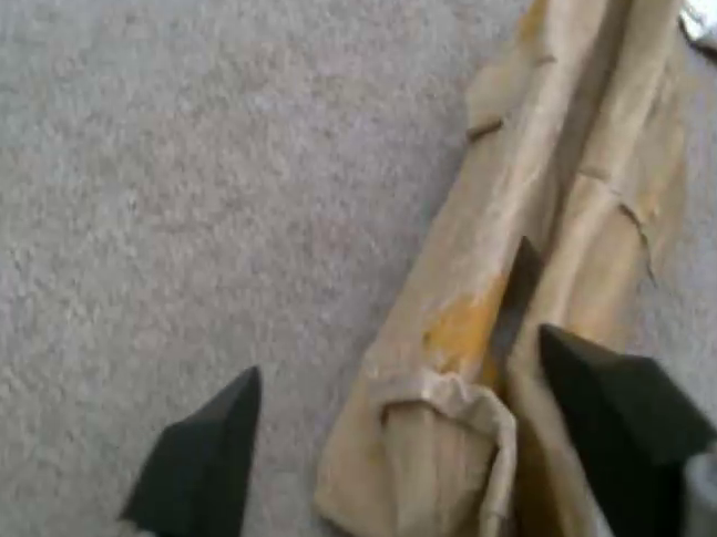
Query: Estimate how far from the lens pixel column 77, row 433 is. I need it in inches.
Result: 5.2
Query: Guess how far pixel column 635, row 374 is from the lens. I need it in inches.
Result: 3.6
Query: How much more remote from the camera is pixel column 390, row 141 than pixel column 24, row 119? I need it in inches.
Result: 1.4
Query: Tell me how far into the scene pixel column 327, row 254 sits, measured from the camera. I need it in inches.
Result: 6.8
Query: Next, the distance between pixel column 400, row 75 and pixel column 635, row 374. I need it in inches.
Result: 6.0
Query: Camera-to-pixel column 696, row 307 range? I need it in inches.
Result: 8.0
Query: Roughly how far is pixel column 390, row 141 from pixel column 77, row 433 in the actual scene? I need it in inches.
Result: 5.0
